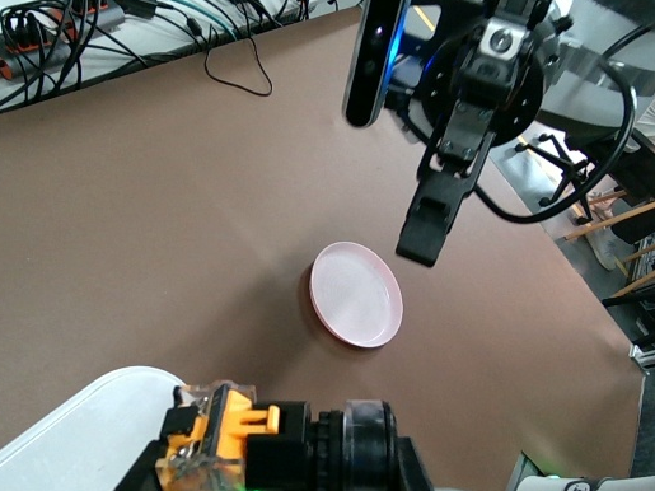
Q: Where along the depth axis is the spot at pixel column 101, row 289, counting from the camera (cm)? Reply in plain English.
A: 61 cm or so.
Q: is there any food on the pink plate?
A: No, the plate is empty.
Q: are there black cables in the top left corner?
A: Yes, a tangle of them.
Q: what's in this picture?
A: A brown tabletop with a small round pale pink dish on it, robot hardware above and below, a white object at lower left and cables at the top left.
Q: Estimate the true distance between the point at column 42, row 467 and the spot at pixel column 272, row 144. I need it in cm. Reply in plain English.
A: Estimated: 64 cm.
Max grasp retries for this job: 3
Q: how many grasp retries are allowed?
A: 3 retries
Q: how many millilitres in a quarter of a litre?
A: A quarter of a litre is 250 millilitres.
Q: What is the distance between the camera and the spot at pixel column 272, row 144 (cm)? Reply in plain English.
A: Close to 89 cm.
